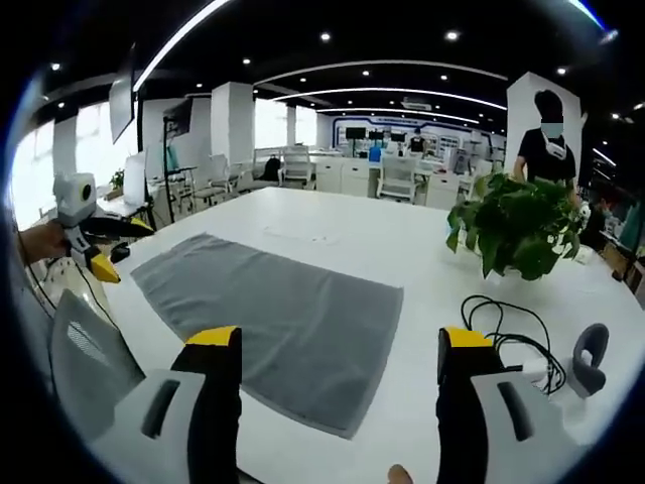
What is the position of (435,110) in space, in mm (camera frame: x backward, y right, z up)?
(-5187, 3158, 3830)

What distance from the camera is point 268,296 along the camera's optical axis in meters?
0.420

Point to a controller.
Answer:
(588, 358)

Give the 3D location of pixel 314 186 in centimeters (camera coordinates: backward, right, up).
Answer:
(-317.6, -27.9, 74.1)

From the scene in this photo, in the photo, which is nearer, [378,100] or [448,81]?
[448,81]

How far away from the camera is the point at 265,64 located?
3.158 m

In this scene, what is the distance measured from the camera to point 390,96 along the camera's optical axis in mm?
5265

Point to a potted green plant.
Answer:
(519,232)

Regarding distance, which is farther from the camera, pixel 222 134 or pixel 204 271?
pixel 222 134

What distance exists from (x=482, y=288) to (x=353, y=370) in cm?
39.2

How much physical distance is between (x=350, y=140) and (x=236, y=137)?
10.652 ft

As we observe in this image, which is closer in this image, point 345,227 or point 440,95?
point 345,227

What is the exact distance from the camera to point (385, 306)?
406 mm

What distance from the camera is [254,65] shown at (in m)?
3.133

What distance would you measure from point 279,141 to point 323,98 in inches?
77.53

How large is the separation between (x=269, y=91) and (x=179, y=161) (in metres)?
3.185

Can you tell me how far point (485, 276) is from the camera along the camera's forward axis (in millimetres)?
370

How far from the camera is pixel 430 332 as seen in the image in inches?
13.15

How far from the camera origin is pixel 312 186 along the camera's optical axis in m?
3.200

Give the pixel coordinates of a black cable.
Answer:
(509, 328)
